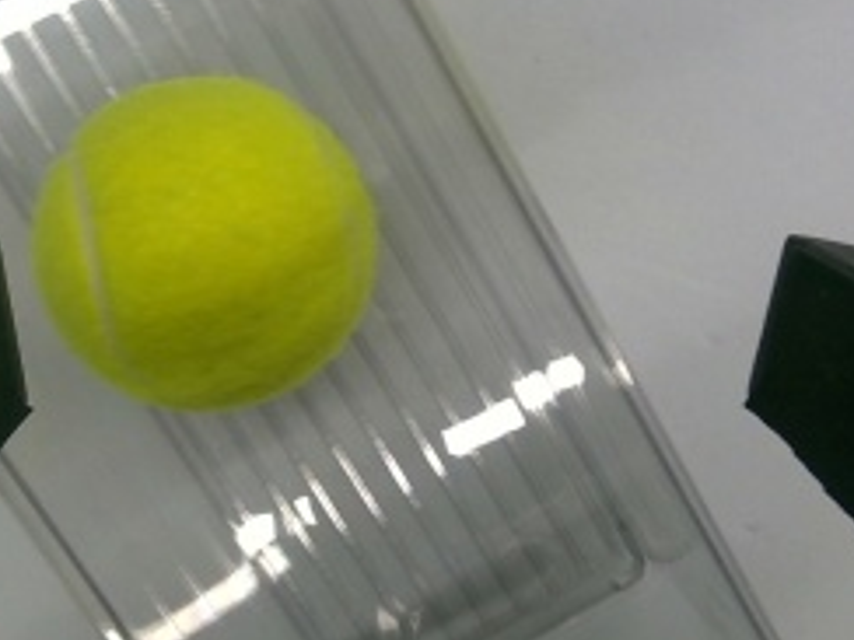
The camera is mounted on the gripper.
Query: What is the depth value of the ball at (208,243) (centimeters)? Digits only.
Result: 11.9
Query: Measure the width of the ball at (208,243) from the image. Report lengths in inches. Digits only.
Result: 2.4
